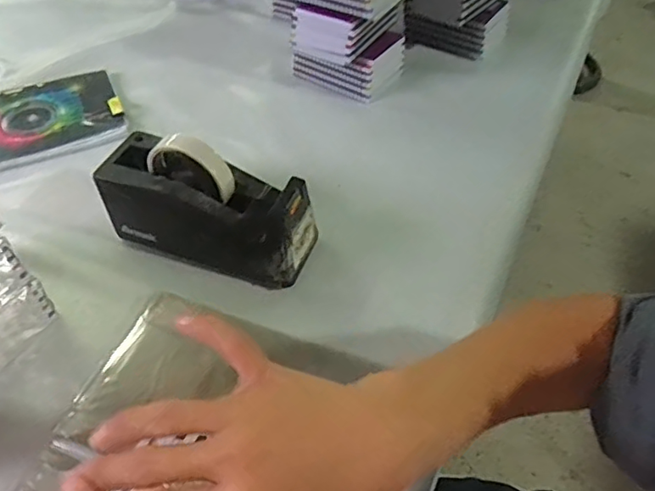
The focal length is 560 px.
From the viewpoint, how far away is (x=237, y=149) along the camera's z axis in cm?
67.9

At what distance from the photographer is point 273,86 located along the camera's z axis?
76.4 centimetres

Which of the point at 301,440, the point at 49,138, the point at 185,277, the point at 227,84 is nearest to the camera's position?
the point at 301,440

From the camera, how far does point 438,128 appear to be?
73.8cm

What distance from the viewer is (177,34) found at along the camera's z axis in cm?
85.1

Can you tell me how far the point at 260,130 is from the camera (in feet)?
2.294

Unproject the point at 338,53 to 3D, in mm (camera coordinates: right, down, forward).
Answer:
(13, -242, 697)

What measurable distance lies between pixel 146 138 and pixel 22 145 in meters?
0.220

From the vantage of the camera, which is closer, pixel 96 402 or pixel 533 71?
pixel 96 402

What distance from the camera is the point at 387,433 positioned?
0.838ft

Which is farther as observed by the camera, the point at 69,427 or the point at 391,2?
the point at 391,2

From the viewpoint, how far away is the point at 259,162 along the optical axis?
2.156 ft

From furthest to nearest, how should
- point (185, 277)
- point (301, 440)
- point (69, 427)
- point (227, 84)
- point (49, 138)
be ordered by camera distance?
point (227, 84) > point (49, 138) > point (185, 277) > point (69, 427) > point (301, 440)

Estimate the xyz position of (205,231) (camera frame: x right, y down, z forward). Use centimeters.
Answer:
(-11.5, -1.4, 52.5)

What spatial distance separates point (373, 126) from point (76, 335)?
0.414 meters

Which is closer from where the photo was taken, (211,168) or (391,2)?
(211,168)

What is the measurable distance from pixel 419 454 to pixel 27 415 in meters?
0.360

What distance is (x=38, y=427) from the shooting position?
17.91 inches

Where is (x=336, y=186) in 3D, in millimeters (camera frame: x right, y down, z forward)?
(10, -66, 629)

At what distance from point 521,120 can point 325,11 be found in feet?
1.200

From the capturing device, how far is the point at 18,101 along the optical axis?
72.8 centimetres

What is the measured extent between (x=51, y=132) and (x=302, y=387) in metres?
0.574

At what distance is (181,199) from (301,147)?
0.205 metres
